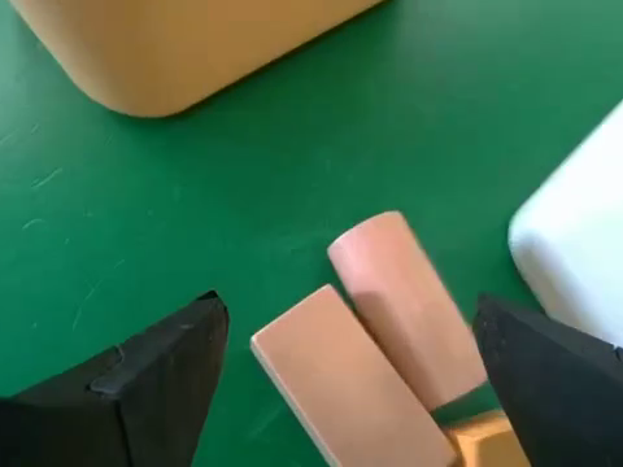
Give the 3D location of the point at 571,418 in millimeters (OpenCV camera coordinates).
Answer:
(45, 32, 72)

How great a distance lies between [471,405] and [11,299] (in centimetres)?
19.3

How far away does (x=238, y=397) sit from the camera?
17.1 cm

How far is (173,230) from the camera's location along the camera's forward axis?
0.194 meters

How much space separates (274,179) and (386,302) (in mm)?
86

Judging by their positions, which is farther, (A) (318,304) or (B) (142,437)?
(A) (318,304)

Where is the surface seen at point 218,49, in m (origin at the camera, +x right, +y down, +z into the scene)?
(-0.039, -0.078, 0.180)

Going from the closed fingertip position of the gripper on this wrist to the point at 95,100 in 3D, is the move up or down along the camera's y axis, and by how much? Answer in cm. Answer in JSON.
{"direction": "up", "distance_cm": 8.6}

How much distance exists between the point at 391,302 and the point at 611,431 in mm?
102

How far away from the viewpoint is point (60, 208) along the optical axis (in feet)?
0.621

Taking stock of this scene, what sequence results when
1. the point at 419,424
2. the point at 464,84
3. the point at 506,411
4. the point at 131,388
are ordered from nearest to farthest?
the point at 131,388, the point at 506,411, the point at 419,424, the point at 464,84

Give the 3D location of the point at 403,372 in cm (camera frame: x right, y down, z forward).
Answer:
(3.5, 5.3, 16.0)

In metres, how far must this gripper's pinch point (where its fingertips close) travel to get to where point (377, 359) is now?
0.052

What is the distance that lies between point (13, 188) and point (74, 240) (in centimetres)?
3.8

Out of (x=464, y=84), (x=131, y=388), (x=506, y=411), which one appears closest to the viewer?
(x=131, y=388)

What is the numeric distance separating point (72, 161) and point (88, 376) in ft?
0.542

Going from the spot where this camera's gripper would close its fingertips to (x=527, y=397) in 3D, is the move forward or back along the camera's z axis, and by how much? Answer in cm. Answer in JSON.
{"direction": "back", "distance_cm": 2.6}

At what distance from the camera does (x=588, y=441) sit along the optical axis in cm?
6.8

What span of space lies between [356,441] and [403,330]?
0.044 m

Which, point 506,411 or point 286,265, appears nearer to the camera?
point 506,411

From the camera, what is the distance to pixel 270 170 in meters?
0.212

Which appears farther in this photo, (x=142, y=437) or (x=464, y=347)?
(x=464, y=347)

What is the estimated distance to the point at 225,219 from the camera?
0.200 meters

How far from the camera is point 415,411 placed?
148 millimetres

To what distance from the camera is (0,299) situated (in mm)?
171

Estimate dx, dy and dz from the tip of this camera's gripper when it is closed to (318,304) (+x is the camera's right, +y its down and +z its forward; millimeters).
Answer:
(-9, 6, 49)

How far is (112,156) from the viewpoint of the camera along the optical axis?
0.201 m
